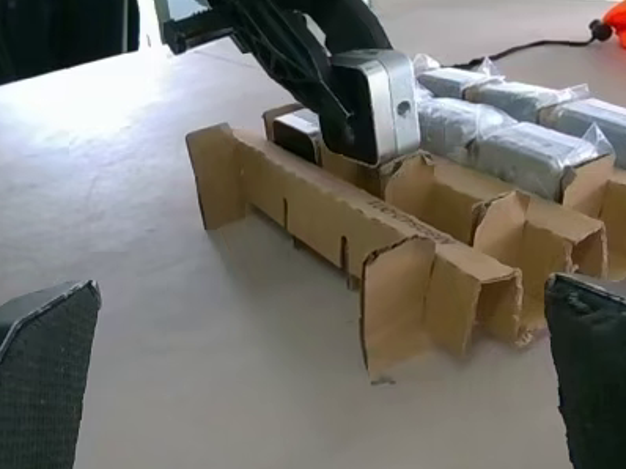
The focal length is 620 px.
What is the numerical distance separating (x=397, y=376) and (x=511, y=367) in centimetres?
3.8

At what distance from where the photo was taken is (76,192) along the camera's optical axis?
360mm

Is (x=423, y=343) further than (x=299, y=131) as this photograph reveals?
No

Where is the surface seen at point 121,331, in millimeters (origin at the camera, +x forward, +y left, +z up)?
(242, 76, -39)

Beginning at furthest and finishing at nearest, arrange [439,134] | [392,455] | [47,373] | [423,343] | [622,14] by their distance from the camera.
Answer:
[622,14], [439,134], [423,343], [392,455], [47,373]

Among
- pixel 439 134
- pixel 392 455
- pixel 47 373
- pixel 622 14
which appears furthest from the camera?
pixel 622 14

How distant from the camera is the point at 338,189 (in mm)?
253

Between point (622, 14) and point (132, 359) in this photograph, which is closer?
point (132, 359)

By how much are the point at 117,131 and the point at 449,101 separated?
265 mm

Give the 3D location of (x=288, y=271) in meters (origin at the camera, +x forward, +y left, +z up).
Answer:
(0.274, 0.011, -0.016)

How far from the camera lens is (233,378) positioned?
0.701ft

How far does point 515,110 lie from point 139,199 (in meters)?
0.202

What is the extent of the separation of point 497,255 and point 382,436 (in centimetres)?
8.0

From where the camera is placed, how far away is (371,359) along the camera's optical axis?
212mm

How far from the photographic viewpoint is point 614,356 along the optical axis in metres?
0.081

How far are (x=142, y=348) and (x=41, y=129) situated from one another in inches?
12.11

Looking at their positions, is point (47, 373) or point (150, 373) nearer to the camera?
point (47, 373)

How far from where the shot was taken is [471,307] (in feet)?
0.667

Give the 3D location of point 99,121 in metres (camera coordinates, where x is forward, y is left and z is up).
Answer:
(0.476, 0.167, 0.088)

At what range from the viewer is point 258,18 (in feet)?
0.836

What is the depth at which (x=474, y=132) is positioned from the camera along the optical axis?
0.879ft

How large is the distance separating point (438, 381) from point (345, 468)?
0.047 meters

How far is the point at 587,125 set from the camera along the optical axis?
273 mm
